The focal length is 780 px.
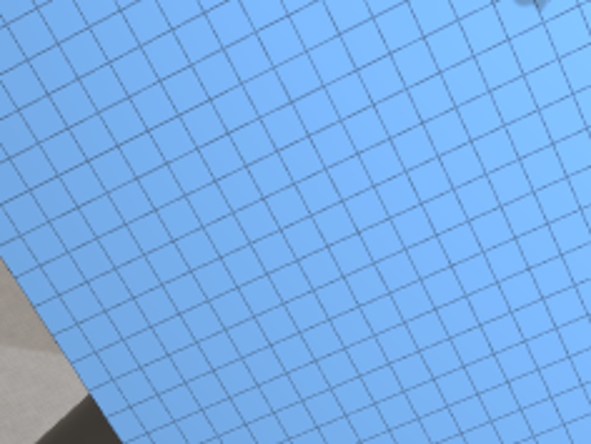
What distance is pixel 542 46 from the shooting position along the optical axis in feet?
0.967

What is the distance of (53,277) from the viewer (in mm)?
365

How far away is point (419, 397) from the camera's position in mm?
340

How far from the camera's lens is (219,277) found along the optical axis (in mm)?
348

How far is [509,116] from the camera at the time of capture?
0.303 metres

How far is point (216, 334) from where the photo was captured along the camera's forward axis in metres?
0.355

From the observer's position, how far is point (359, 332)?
1.113 ft
